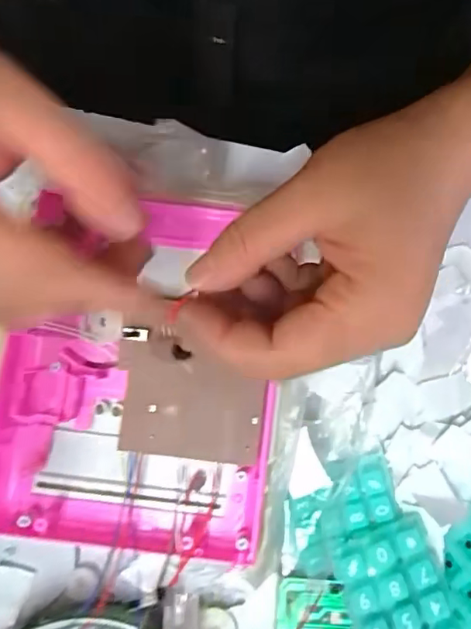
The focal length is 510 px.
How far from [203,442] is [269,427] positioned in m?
0.034

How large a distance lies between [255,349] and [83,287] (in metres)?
0.064

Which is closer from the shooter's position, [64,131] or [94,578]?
[64,131]

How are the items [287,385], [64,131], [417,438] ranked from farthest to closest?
[417,438] > [287,385] > [64,131]

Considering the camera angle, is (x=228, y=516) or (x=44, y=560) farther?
(x=44, y=560)

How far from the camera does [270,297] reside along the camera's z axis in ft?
0.706

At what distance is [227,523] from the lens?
269mm

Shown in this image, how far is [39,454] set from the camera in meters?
0.280

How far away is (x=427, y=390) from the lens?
11.35 inches

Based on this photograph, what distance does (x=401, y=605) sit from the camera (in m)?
0.268

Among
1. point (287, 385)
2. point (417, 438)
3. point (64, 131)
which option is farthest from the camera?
point (417, 438)

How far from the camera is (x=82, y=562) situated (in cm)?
30.8

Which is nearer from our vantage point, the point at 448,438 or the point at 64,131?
the point at 64,131

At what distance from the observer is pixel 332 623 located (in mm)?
278

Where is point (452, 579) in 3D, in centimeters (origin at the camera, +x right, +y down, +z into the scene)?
(11.0, 12.9, 27.5)

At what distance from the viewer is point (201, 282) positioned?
0.190 metres

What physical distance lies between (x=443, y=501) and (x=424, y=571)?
37 mm

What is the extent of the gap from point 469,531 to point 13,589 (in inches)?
9.40

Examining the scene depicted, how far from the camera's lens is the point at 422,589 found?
0.880ft

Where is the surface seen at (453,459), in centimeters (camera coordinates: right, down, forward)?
(11.8, 7.6, 28.3)

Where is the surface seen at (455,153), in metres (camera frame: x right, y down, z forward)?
(0.083, -0.060, 0.175)

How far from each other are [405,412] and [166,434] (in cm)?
12.9

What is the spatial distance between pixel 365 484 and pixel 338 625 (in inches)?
2.50
